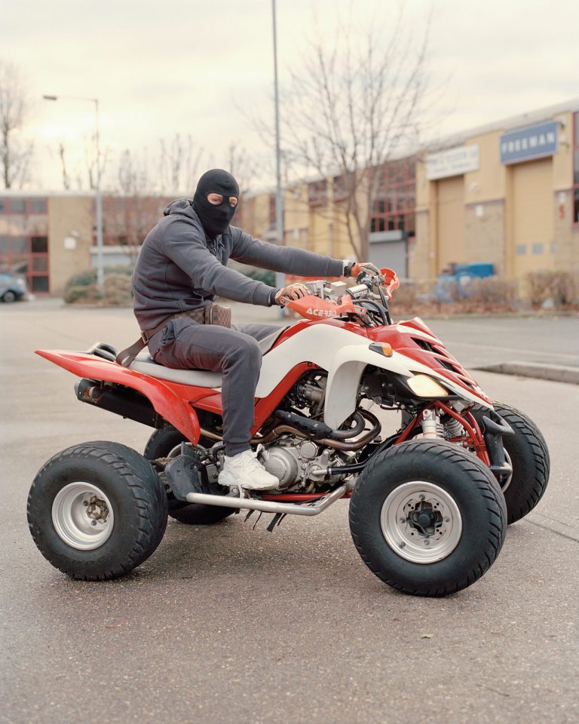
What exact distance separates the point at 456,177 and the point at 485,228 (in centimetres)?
347

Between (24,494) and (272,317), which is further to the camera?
(272,317)

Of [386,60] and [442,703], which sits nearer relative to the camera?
[442,703]

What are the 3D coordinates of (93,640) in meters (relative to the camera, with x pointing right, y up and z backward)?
(-0.76, -1.09, -3.59)

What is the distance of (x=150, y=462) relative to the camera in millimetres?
4547

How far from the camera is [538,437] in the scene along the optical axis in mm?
4789

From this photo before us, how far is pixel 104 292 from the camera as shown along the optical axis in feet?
136

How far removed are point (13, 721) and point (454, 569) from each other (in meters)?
1.83

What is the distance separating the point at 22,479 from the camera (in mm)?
6531

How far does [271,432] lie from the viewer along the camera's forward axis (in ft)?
14.7

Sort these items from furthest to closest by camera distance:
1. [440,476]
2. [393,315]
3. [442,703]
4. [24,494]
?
[393,315] → [24,494] → [440,476] → [442,703]

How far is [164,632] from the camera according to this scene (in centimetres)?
365

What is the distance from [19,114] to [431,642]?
6964cm

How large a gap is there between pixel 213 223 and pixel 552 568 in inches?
93.1

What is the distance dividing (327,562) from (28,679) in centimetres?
167

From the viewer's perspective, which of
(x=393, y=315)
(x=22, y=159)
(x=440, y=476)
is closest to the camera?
(x=440, y=476)

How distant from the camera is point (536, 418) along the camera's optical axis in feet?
28.2

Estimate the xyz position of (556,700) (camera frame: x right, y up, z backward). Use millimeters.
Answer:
(865, -1097, -2971)

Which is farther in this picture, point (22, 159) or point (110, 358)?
point (22, 159)

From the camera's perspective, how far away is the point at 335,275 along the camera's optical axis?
4.93 meters

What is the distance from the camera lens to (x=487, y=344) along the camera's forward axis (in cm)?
1655

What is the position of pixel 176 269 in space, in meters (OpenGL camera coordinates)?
(-0.56, 0.46, -4.59)

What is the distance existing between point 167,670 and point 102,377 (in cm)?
170
